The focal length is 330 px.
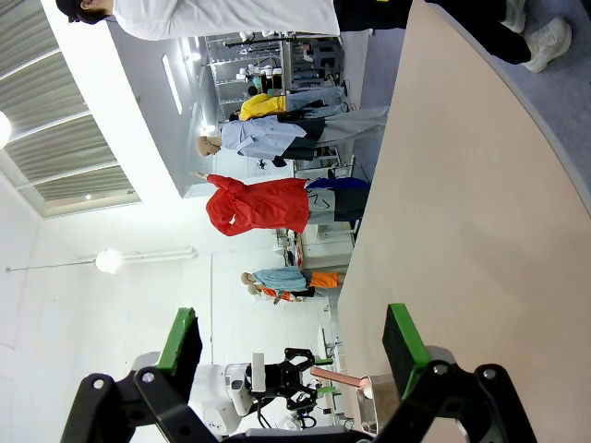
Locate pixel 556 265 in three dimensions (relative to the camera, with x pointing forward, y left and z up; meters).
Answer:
(0.188, -0.187, -0.028)

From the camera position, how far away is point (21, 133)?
3199mm

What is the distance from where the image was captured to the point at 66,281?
4.61 m

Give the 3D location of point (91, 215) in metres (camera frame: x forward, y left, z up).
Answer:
(4.561, 3.216, 0.167)

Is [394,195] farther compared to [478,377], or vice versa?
[394,195]

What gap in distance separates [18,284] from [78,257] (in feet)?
5.79

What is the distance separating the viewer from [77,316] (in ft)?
15.35

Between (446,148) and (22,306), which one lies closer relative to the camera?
(446,148)

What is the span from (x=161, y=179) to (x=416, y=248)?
3965 millimetres

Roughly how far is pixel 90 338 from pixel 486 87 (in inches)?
240.85

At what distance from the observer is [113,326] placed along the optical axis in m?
4.92

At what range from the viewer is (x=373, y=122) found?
2.66m

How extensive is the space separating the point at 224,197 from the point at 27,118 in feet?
9.81

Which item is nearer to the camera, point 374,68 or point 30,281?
point 374,68

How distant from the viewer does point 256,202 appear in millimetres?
2843

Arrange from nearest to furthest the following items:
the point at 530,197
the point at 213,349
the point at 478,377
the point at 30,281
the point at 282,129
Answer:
1. the point at 478,377
2. the point at 530,197
3. the point at 282,129
4. the point at 30,281
5. the point at 213,349

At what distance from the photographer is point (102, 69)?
2.43m

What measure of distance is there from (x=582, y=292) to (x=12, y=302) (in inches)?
207.05

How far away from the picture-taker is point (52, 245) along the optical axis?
455.0cm

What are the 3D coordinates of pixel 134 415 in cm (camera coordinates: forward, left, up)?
(9.2, 5.6, -6.5)

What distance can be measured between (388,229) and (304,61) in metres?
4.34

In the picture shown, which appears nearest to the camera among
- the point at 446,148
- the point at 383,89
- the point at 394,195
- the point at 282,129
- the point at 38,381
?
the point at 446,148

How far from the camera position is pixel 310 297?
5.94 meters
